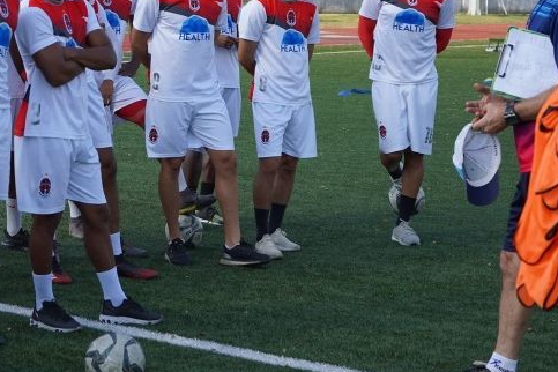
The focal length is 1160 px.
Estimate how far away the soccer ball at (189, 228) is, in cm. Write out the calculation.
Edges: (191, 214), (190, 246)
Actual span ≈ 25.2 cm
Span in the image = √((191 − 190)² + (246 − 214)²) = 32 px
Depth = focal length × actual span ÷ span in the image = 1160 × 25.2 ÷ 32 = 913.5 cm
